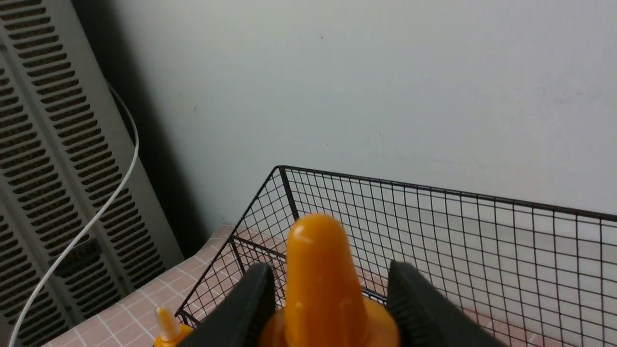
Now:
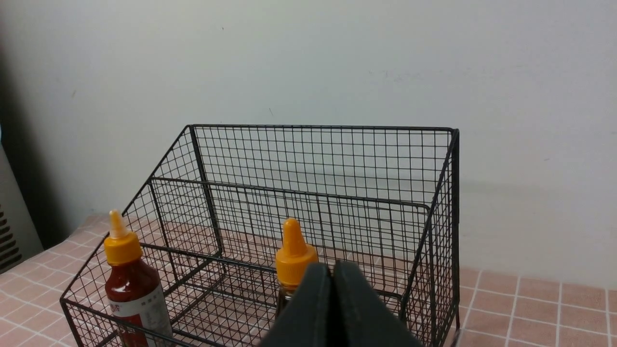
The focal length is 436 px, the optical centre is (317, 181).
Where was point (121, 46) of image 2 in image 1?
[226, 66]
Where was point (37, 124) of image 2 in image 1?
[168, 140]
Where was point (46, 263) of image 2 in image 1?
[170, 283]
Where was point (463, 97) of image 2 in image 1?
out of view
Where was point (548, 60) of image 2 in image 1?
out of view
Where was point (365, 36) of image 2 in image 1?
[509, 48]
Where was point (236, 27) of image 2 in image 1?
[338, 41]
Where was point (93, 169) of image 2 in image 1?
[215, 186]
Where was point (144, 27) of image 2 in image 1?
[244, 45]
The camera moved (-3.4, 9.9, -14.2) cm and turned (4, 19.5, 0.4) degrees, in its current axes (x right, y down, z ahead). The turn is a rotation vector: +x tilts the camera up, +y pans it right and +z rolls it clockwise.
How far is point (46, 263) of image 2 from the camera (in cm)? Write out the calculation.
Same point in image 1: (170, 283)
Lens distortion: small
Without the rotation = (170, 283) rotated by (-4, -19.5, -0.4) degrees = (-30, 343)
Disparity in y = 343 - 263 = 80 px
Pixels from centre = 343 - 181 = 162 px
Depth = (focal length · move down - pixels from centre · move ahead) / disparity = (436 · 9.9 - 162 · (-14.2)) / 80 = (4316.4 - (-2300.4)) / 80 = 6616.8 / 80 = 82.7 cm
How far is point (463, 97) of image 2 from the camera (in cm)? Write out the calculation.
Same point in image 1: out of view, so can't triangulate
Depth ≈ 54.4 cm
